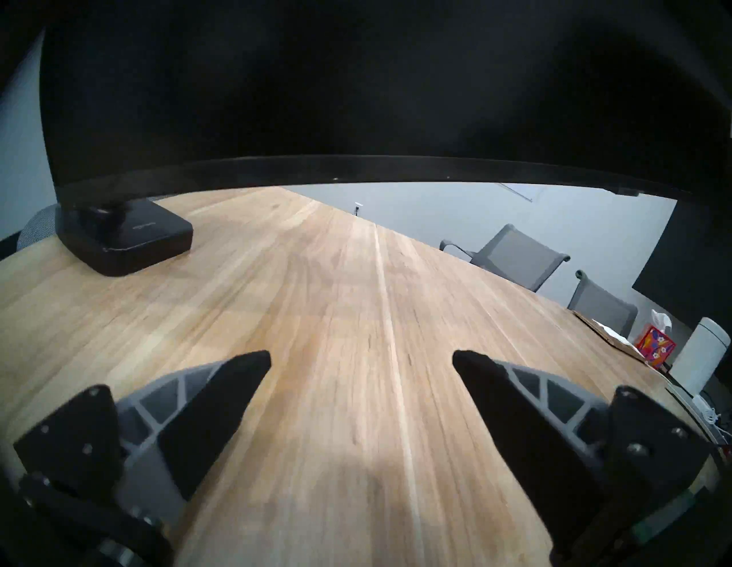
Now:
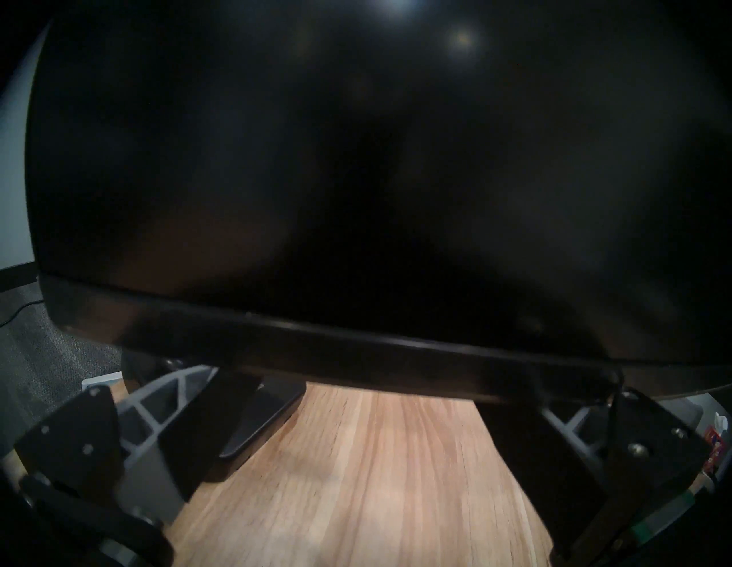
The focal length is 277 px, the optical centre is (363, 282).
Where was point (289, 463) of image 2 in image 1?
[176, 273]
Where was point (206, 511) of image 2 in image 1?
[106, 290]
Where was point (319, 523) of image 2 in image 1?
[194, 301]
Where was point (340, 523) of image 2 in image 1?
[211, 303]
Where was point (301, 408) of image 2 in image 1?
[192, 250]
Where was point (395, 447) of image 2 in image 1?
[274, 275]
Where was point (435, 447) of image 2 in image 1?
[312, 280]
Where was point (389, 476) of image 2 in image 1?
[263, 287]
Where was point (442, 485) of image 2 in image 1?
[311, 297]
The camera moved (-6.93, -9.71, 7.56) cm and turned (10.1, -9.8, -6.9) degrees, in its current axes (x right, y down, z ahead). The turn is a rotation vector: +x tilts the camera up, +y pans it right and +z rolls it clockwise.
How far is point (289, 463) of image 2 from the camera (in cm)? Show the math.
In image 1: (176, 273)
Lens distortion: too large to triangulate
Estimated depth ≈ 16.2 cm
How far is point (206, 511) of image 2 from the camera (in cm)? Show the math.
In image 1: (106, 290)
Lens distortion: too large to triangulate
Estimated depth ≈ 11.4 cm
